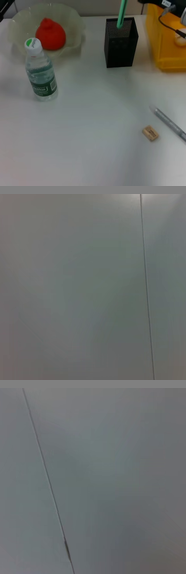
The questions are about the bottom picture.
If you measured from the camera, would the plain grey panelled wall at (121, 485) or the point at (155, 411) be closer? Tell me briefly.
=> The point at (155, 411), by the look of it.
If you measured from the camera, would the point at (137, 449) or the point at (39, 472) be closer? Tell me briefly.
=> The point at (137, 449), by the look of it.
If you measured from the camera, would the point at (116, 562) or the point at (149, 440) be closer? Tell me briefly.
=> The point at (149, 440), by the look of it.
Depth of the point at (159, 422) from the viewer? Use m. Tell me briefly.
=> About 0.336 m.
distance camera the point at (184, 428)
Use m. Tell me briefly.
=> Maybe 0.314 m.
